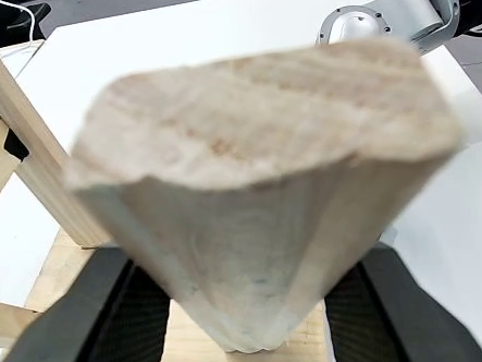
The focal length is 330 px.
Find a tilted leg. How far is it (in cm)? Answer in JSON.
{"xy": [263, 178], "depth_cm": 4.1}
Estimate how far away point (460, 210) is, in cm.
27.0
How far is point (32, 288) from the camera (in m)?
0.28
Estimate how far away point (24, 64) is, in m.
0.56
